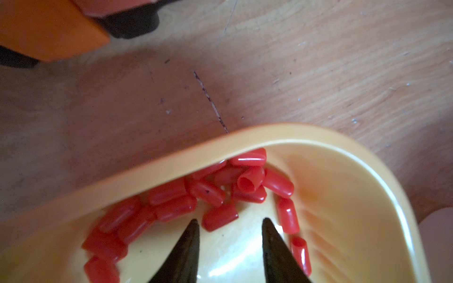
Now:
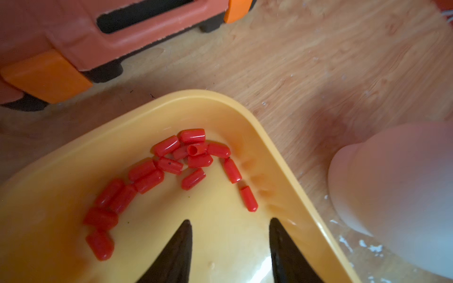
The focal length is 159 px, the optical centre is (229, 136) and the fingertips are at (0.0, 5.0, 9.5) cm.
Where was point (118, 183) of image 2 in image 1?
[135, 205]
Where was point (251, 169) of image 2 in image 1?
[318, 221]
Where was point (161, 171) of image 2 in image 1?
[193, 199]
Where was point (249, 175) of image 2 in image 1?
[310, 227]
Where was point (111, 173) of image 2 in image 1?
[130, 191]
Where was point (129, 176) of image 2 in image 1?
[151, 197]
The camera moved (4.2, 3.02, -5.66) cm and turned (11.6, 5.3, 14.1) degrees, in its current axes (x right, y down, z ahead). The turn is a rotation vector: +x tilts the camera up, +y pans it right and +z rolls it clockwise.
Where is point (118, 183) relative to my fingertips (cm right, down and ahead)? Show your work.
Match in image 1: (135, 205)
Lens distortion: small
Corrected for the turn = (135, 205) rotated by (-11.6, -5.3, -14.1) degrees = (127, 282)
Parallax in y = 282 - 183 = 99 px
Pixels from centre = 282 - 136 = 146 px
Depth = (focal length · move down - pixels from centre · move ahead) / parallax = (159 · 3.02 - 146 · (-5.66)) / 99 = (480.18 - (-826.36)) / 99 = 1306.54 / 99 = 13.2 cm
Right of the camera ≈ -9.2 cm
Down from the camera ≈ 3.7 cm
From the fingertips = (right, down, depth) - fingertips = (-9.2, 3.7, 13.2) - (0.0, 5.0, 9.5) = (-9.2, -1.3, 3.7) cm
Is that point where the fingertips would close? no
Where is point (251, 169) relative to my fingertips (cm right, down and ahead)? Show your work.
Match in image 1: (318, 221)
Lens distortion: small
Corrected for the turn = (318, 221) rotated by (-11.6, -5.3, -14.1) degrees = (332, 235)
Parallax in x = 332 - 251 = 81 px
Pixels from centre = 332 - 229 = 103 px
Depth = (focal length · move right - pixels from centre · move ahead) / parallax = (159 · 4.2 - 103 · (-5.66)) / 81 = (667.8 - (-582.98)) / 81 = 1250.78 / 81 = 15.4 cm
Right of the camera ≈ 2.1 cm
Down from the camera ≈ 2.9 cm
From the fingertips = (right, down, depth) - fingertips = (2.1, 2.9, 15.4) - (0.0, 5.0, 9.5) = (2.1, -2.1, 5.9) cm
Is that point where the fingertips would close? no
